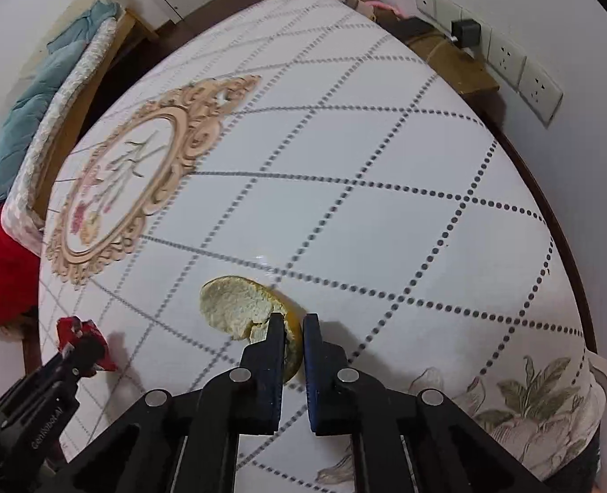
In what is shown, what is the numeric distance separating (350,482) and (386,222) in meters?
0.139

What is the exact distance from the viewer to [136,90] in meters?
0.306

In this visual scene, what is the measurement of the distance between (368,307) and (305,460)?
0.090 metres

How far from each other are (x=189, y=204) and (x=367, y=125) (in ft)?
0.435

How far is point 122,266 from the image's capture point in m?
0.197

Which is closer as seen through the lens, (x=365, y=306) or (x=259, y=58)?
(x=365, y=306)

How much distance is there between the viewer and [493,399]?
9.2 centimetres

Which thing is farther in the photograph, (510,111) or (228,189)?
(510,111)

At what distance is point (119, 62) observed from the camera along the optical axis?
64.28 inches

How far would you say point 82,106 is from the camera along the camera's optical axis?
74.9 centimetres

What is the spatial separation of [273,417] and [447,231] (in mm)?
113

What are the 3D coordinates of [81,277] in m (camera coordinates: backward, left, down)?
(-0.223, 0.239, 0.032)

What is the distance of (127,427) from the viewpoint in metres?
0.045

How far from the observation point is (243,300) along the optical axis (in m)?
0.143

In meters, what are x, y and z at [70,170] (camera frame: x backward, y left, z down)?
(-0.327, 0.394, -0.133)

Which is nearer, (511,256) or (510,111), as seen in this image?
(511,256)

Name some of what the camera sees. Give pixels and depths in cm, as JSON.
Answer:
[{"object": "cardboard box", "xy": [450, 62], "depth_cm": 38.9}, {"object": "yellow citrus peel", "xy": [238, 308], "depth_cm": 14.4}]

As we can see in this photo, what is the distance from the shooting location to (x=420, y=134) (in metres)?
0.141
